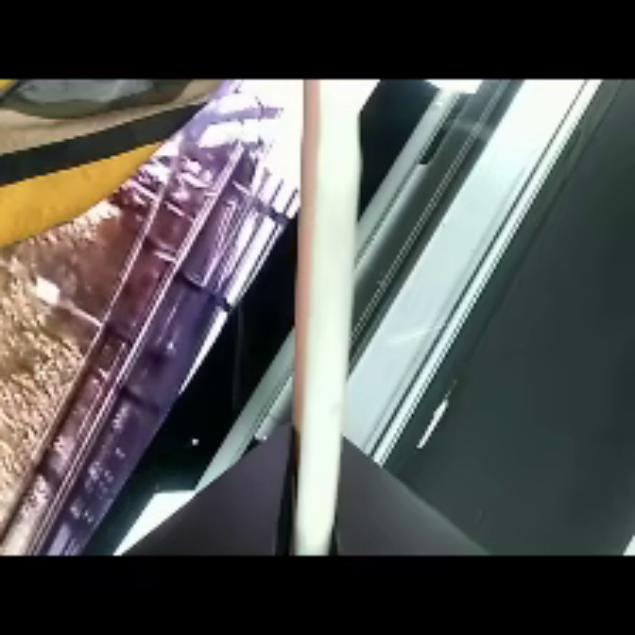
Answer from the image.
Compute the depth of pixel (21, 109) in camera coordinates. Its depth is about 12.8 in.
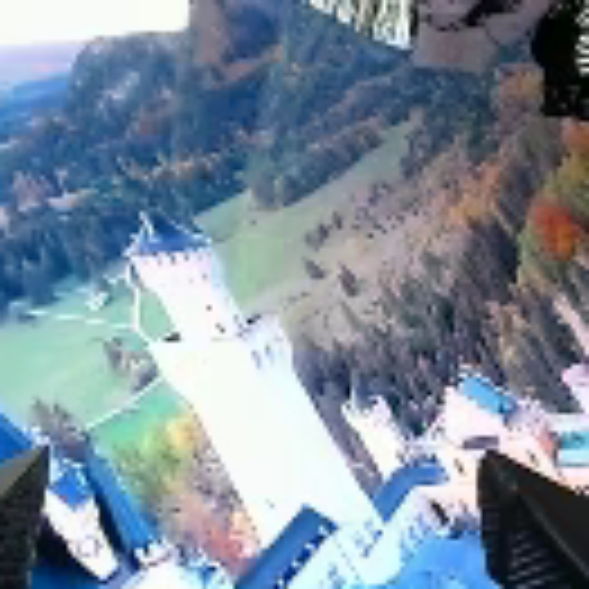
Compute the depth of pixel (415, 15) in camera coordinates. Its depth is about 35.6 in.
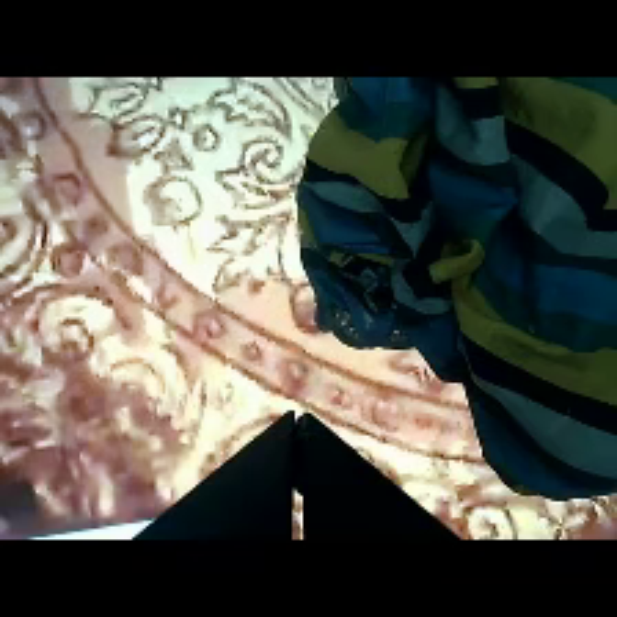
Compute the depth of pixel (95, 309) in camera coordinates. Its depth is about 14.8 in.
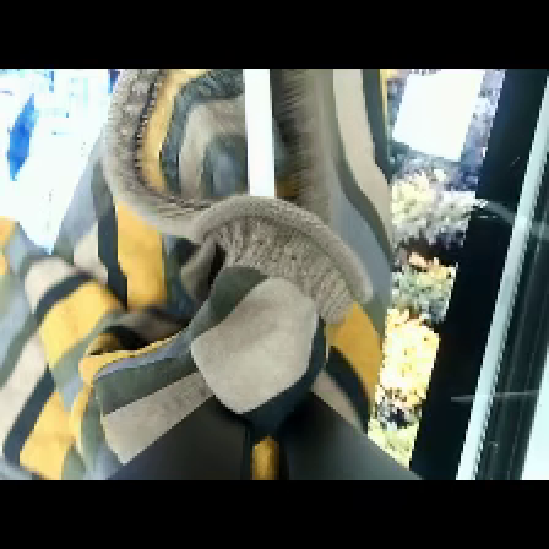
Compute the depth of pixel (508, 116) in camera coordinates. Its depth is about 18.0 in.
